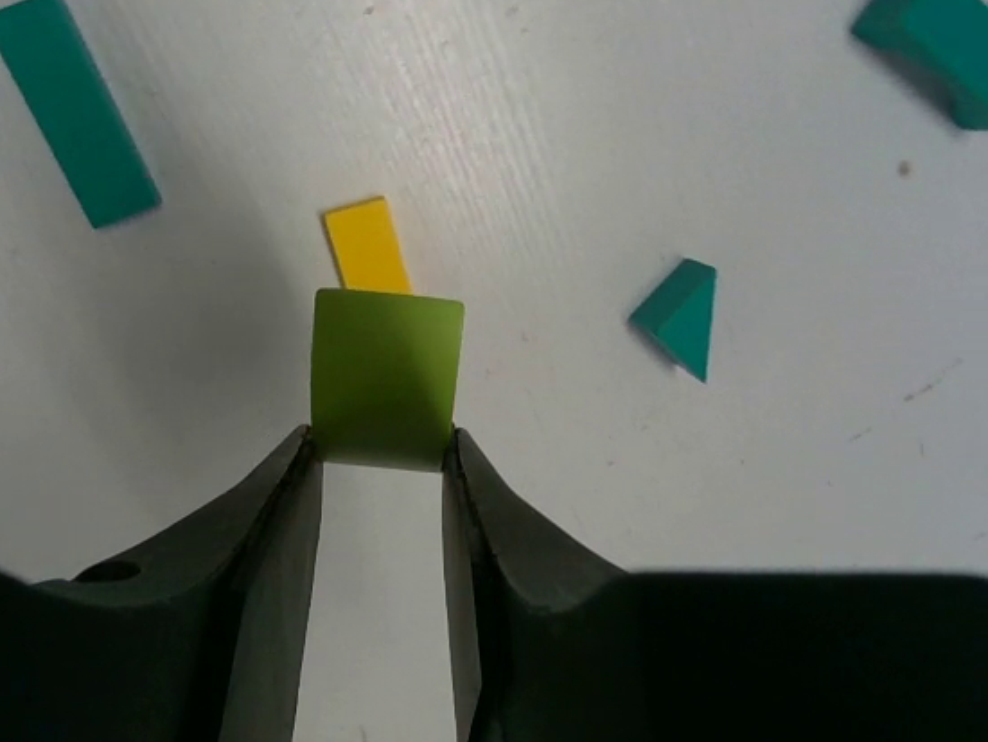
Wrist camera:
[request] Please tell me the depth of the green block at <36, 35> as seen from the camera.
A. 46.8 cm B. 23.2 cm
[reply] B
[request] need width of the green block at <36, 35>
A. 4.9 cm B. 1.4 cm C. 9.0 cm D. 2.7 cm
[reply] D
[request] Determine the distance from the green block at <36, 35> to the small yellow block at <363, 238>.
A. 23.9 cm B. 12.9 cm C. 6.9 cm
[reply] B
